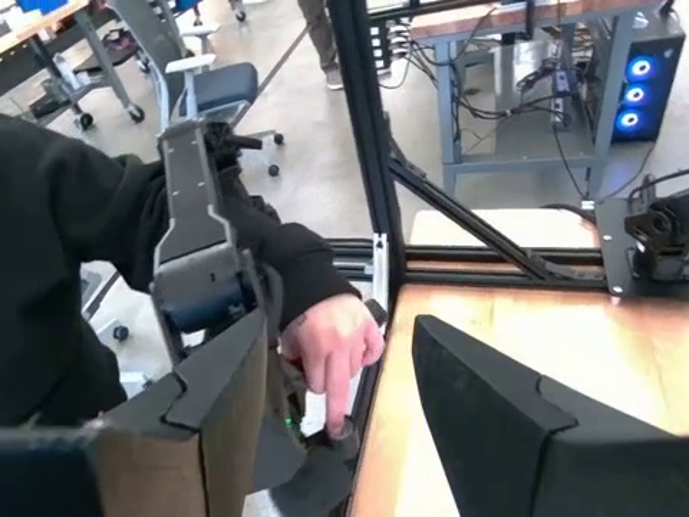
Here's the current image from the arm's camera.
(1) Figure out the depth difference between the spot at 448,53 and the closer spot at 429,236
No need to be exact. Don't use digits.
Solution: Ninety centimetres
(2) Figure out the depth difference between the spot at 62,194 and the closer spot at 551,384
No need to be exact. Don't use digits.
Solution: Thirty-seven centimetres
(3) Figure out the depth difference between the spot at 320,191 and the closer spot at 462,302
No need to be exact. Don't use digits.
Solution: One hundred eighty-three centimetres
